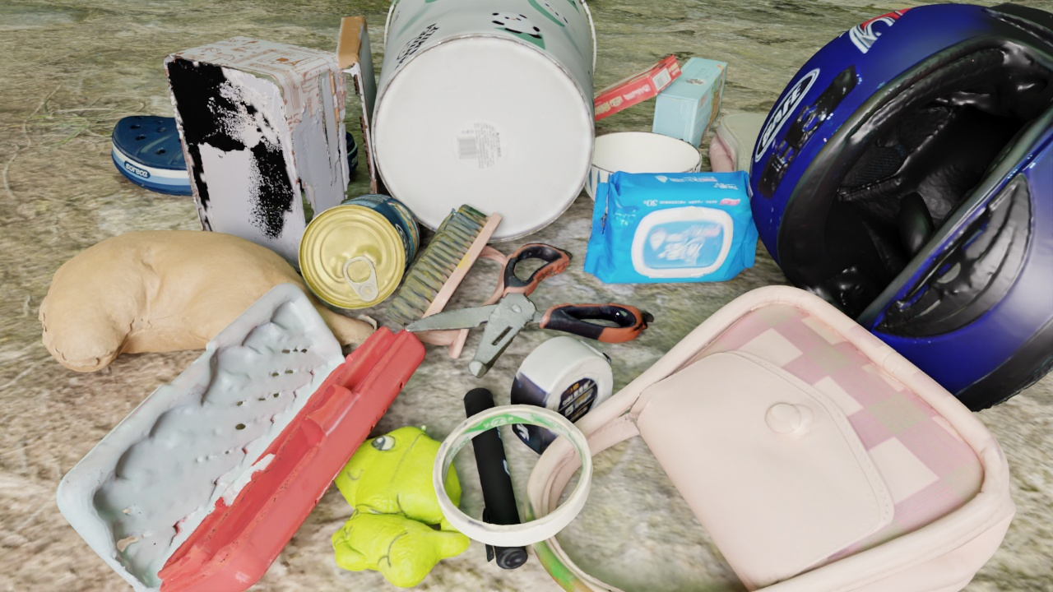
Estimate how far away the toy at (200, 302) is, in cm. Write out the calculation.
Opposite edges: (48, 352), (368, 323)
Actual size ≈ 23.6 cm
Size in pixels = √((368 - 48)² + (352 - 323)²) = 321 px
Focal length ≈ 750 px
Distance from the camera = focal length × actual size / size in pixels = 750 × 23.6 / 321 = 55.1 cm
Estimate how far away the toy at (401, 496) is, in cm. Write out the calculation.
Opposite edges: (403, 426), (402, 587)
Actual size ≈ 9.0 cm
Size in pixels = √((403 - 402)² + (587 - 426)²) = 161 px
Distance from the camera = focal length × actual size / size in pixels = 750 × 9.0 / 161 = 41.9 cm
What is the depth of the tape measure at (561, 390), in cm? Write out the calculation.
Opposite edges: (513, 432), (606, 354)
Actual size ≈ 7.7 cm
Size in pixels = √((606 - 513)² + (432 - 354)²) = 121 px
Distance from the camera = focal length × actual size / size in pixels = 750 × 7.7 / 121 = 47.7 cm
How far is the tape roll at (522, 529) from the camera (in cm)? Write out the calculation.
Opposite edges: (432, 475), (592, 475)
Actual size ≈ 8.6 cm
Size in pixels = 592 - 432 = 160 px
Distance from the camera = focal length × actual size / size in pixels = 750 × 8.6 / 160 = 40.3 cm
